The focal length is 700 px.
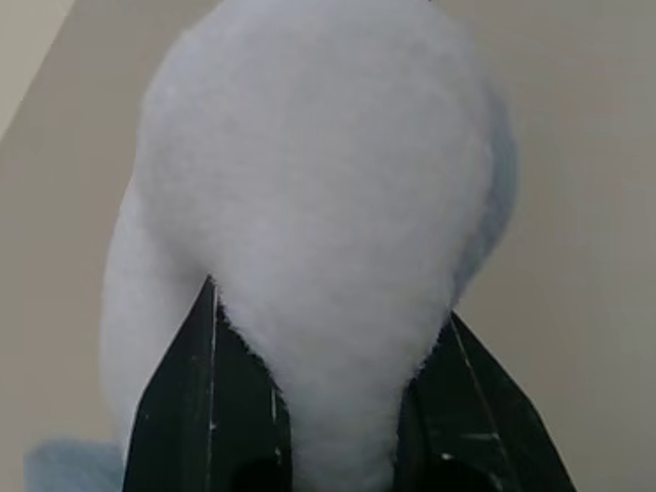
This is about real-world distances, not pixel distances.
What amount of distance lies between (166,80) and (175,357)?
0.031 metres

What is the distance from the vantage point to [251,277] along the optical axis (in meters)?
0.067

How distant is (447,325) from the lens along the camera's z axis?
0.072m

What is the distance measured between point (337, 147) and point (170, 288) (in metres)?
0.037

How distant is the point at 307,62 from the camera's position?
68 mm

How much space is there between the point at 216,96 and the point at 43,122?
0.344 metres

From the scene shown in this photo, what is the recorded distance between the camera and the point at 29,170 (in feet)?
1.182

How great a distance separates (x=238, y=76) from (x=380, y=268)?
2.5 cm

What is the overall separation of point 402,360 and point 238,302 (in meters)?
0.016

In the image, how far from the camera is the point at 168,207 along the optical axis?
0.254ft

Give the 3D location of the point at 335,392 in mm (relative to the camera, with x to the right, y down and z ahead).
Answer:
(1, 13, 65)

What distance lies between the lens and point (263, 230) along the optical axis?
0.220 ft

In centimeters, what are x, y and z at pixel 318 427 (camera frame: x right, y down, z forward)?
(-0.1, 1.7, 6.5)

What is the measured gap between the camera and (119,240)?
0.357 ft

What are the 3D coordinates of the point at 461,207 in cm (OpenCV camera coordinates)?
(1.2, -0.4, 6.7)

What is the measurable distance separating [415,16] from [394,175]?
0.058 ft

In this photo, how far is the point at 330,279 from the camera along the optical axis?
0.212 ft

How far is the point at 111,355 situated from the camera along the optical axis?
10.8cm
